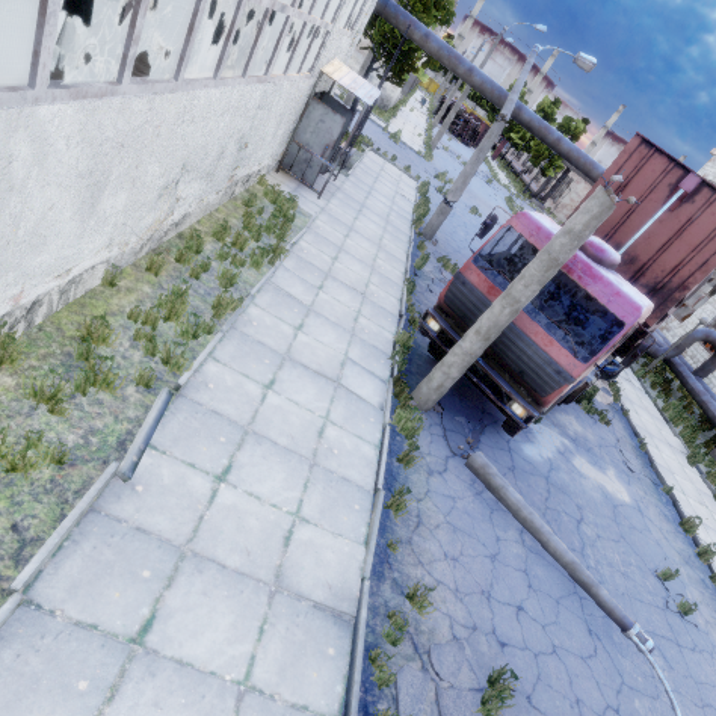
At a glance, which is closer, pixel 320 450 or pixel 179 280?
pixel 320 450

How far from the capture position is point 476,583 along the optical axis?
6.52 m

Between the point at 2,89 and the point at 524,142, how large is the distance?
2897 inches

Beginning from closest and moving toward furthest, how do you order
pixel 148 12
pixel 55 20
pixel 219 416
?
pixel 55 20
pixel 219 416
pixel 148 12

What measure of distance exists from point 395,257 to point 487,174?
132 ft

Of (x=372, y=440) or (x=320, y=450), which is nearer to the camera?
(x=320, y=450)

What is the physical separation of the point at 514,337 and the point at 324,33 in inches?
373

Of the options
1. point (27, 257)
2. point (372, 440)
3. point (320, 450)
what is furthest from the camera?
point (372, 440)

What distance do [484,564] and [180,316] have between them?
5818 millimetres

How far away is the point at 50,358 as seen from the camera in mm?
5768

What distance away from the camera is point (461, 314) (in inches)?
358

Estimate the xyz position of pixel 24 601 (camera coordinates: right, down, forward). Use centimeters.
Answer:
(-268, 197, 381)

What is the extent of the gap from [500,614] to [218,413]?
474cm

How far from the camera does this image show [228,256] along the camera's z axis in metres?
9.52

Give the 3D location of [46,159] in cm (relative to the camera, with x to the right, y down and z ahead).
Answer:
(-283, -178, 467)

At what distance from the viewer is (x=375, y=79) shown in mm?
37735

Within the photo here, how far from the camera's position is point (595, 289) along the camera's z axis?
26.6 ft

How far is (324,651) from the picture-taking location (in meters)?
4.70

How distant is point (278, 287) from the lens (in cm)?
993

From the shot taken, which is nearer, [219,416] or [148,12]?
[219,416]

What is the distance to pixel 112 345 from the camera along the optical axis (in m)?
6.35

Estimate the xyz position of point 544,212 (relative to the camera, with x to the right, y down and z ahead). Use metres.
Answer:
(20.88, -16.02, 54.94)

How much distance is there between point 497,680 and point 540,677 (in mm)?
1003
